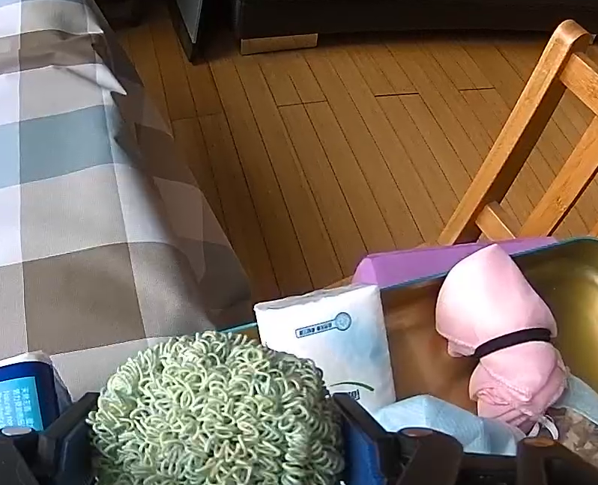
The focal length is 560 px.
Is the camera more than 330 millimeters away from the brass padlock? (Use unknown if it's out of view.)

unknown

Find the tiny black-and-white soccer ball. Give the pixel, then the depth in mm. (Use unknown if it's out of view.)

unknown

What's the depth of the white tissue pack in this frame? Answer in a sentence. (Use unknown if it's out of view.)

Looking through the camera, the white tissue pack is about 221 millimeters away.

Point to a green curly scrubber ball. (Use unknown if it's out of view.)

(x=216, y=446)

